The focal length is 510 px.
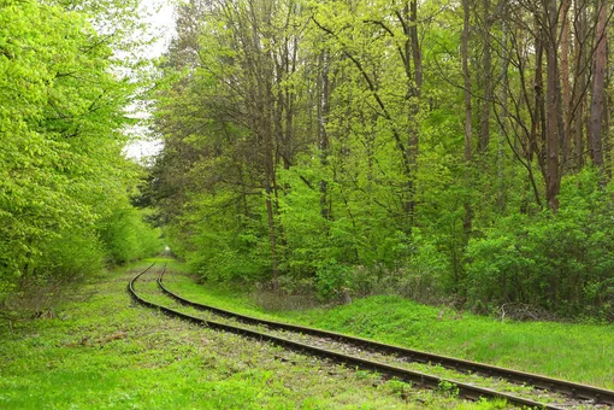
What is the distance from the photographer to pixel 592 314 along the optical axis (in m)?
13.1

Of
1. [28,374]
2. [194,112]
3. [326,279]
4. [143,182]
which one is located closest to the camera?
[28,374]

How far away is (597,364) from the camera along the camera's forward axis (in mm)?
9478

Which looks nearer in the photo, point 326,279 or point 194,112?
point 326,279

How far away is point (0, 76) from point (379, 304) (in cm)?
1275

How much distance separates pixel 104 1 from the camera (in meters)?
13.4

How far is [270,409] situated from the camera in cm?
755

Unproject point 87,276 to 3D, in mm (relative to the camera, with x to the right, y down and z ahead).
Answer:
(-13538, 4413, 31114)

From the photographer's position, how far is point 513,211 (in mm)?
16742

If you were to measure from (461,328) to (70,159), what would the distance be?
32.5 feet

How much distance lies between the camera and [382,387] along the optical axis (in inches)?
334

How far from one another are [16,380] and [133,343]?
11.8ft

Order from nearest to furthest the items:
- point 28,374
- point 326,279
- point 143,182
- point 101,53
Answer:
point 28,374 < point 101,53 < point 326,279 < point 143,182

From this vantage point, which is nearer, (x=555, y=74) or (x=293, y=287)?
(x=555, y=74)

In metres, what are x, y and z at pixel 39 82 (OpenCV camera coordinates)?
(-3.66, -1.67, 6.95)

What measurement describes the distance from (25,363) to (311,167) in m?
14.2

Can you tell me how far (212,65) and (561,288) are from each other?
17.8 m

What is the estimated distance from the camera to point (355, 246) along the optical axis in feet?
65.9

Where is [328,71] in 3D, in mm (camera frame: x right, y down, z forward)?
(997, -6344, 24642)

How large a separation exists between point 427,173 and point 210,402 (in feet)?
43.8

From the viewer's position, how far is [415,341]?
12.8 metres

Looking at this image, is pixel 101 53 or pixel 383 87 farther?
pixel 383 87

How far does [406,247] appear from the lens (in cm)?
1726
